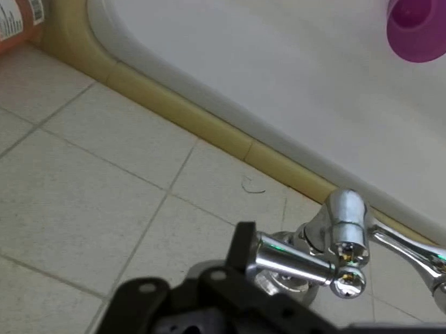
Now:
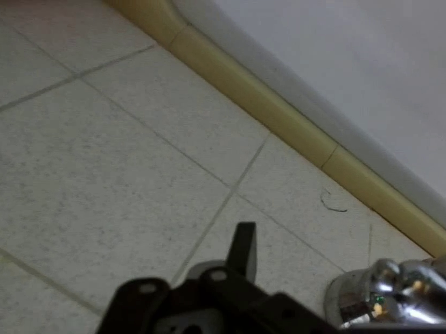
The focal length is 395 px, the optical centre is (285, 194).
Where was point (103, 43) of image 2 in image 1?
[52, 92]
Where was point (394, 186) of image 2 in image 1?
[303, 166]
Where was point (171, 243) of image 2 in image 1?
[122, 238]
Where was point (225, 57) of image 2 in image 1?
[153, 83]
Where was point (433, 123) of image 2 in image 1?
[344, 103]
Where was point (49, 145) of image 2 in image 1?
[27, 184]
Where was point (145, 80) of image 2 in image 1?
[90, 117]
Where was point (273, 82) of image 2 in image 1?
[194, 98]
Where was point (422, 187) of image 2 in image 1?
[325, 164]
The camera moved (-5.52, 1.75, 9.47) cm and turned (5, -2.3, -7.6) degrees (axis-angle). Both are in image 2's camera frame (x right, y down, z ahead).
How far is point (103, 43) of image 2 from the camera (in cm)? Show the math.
Match in image 1: (52, 92)
Lens distortion: small
Corrected for the turn = (52, 92) rotated by (-5, 2.3, 7.6) degrees = (90, 102)
Shift in y = 102 - 43 = 59 px
Pixels from centre = 102 - 194 = -92 px
Depth = (focal length · move down - pixels from centre · move ahead) / shift = (395 · 1.75 - (-92) · 9.47) / 59 = (691.25 - (-871.24)) / 59 = 1562.49 / 59 = 26.5 cm
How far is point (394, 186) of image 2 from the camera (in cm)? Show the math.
Match in image 1: (303, 166)
Lens distortion: small
Corrected for the turn = (303, 166) rotated by (-5, 2.3, 7.6) degrees = (320, 204)
Shift in x = 320 - 394 = -74 px
Pixels from centre = 320 - 285 = 35 px
Depth = (focal length · move right - pixels from centre · move ahead) / shift = (395 · (-5.52) - 35 · 9.47) / (-74) = (-2180.4 - 331.45) / (-74) = -2511.85 / (-74) = 33.9 cm
